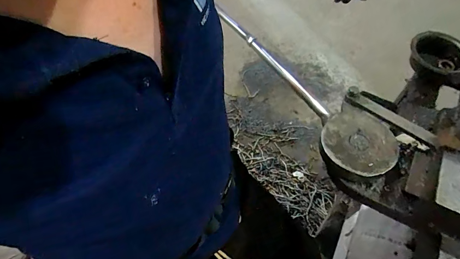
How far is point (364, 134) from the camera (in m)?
0.41
